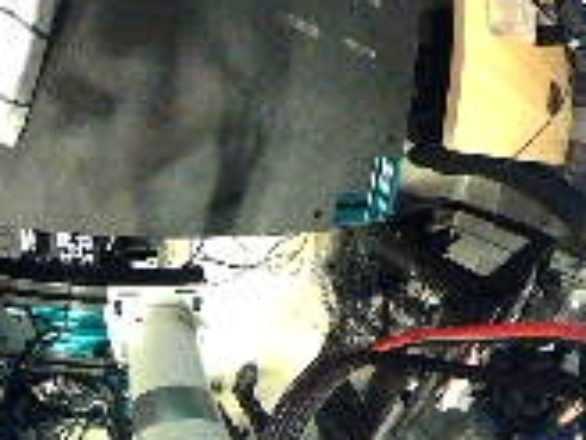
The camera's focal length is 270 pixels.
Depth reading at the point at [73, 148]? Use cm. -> Around 17.5 cm.
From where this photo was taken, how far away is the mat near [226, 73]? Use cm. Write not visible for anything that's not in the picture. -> Around 20.2 cm.
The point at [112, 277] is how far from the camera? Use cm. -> Around 32.4 cm.
